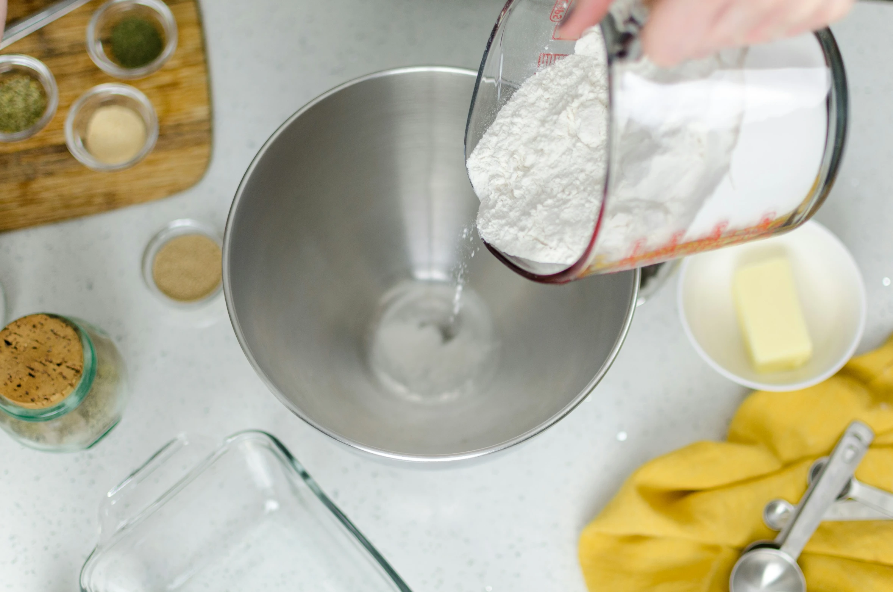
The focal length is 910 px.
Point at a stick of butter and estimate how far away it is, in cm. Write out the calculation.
Position in the image: (772, 316)
Opposite edges: (758, 263), (785, 369)
Span in pixels = √((785 − 758)² + (369 − 263)²) = 109 px
Actual span ≈ 6.9 cm
Distance from the camera = focal length × actual span / span in pixels = 910 × 6.9 / 109 = 57.6 cm
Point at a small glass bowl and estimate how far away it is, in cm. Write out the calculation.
Position in the image: (91, 107)
Opposite edges: (65, 140), (151, 104)
Span in pixels = √((151 − 65)² + (140 − 104)²) = 93 px
Actual span ≈ 6.5 cm
Distance from the camera = focal length × actual span / span in pixels = 910 × 6.5 / 93 = 63.6 cm
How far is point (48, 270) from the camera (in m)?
0.62
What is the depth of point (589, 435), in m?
0.59
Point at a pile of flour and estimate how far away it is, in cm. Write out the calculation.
Position in the image: (572, 155)
Opposite edges: (478, 212), (740, 99)
Span in pixels = √((740 − 478)² + (212 − 99)²) = 285 px
Actual span ≈ 13.7 cm
Distance from the camera = focal length × actual span / span in pixels = 910 × 13.7 / 285 = 43.7 cm
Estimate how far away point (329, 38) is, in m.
0.66
